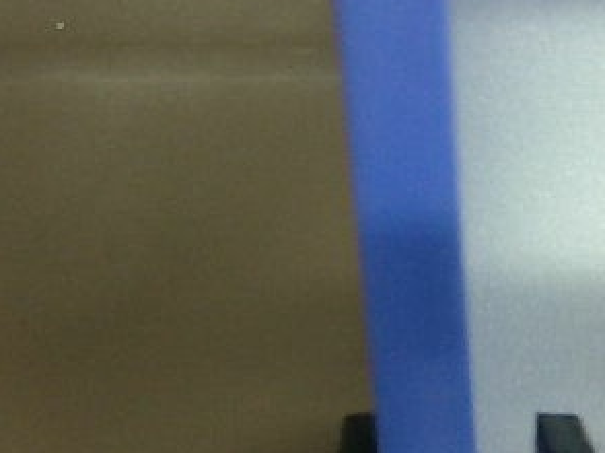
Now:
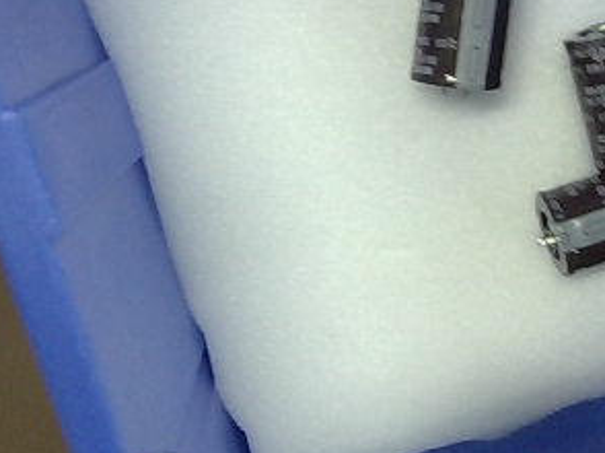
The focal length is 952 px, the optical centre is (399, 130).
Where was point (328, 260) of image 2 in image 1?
out of view
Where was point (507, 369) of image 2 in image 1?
out of view
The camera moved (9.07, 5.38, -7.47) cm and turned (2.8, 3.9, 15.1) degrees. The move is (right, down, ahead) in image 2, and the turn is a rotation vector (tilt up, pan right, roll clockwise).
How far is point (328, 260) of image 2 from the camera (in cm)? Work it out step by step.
Same point in image 1: out of view, so can't triangulate
Depth: about 33.1 cm
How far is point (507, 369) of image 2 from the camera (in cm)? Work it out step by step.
Same point in image 1: out of view, so can't triangulate
Depth: about 34.4 cm
